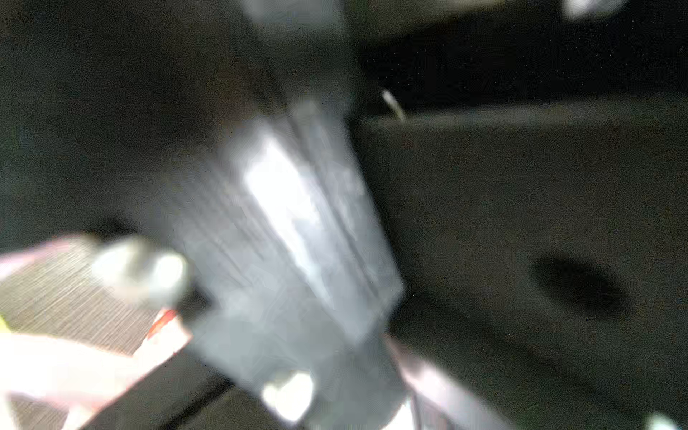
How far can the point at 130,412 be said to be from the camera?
0.151 ft

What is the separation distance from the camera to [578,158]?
0.081 feet

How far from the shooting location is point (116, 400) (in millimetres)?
49

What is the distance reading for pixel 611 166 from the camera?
0.077 ft

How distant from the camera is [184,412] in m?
0.05
